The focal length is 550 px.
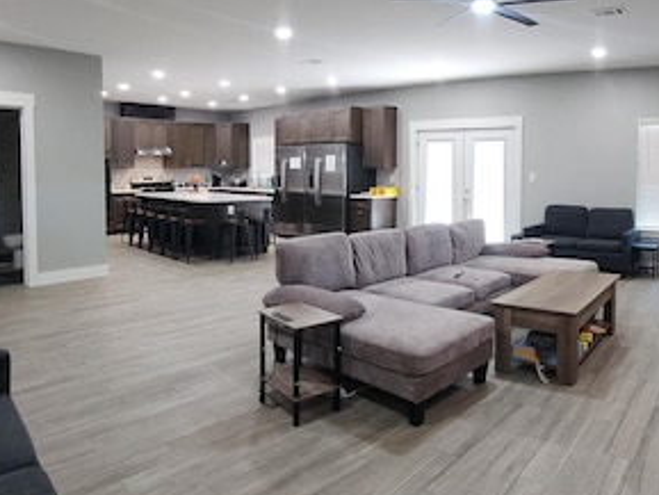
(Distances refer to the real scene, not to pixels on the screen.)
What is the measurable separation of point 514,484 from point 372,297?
5.92 feet

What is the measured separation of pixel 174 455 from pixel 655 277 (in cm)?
600

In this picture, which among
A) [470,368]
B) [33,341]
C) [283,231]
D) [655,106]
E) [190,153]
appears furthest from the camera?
[190,153]

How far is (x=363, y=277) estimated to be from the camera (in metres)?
4.51

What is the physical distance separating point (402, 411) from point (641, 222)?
17.4 feet

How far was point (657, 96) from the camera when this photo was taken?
635 centimetres

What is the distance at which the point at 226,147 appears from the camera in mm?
13313

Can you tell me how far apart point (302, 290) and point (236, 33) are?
10.9 ft

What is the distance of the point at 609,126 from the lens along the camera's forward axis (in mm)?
6780

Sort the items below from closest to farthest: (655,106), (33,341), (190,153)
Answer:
(33,341) < (655,106) < (190,153)

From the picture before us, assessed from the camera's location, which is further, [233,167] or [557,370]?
[233,167]

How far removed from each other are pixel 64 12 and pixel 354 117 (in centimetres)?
495

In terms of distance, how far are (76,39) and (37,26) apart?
587 millimetres

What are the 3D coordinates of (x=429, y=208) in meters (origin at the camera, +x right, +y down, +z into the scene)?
(1.74, -0.66, 8.98)

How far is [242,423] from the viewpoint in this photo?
129 inches

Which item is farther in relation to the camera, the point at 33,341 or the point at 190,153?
the point at 190,153

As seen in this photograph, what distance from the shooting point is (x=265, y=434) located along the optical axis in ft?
10.2

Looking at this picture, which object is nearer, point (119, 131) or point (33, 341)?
point (33, 341)

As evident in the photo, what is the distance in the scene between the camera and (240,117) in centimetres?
1358

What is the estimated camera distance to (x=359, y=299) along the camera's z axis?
3.92 meters

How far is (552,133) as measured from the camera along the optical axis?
23.9ft

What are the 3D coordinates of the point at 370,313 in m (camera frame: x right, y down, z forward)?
(0.31, 0.42, 3.62)

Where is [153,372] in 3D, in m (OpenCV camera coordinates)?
(-1.12, 0.83, 4.12)
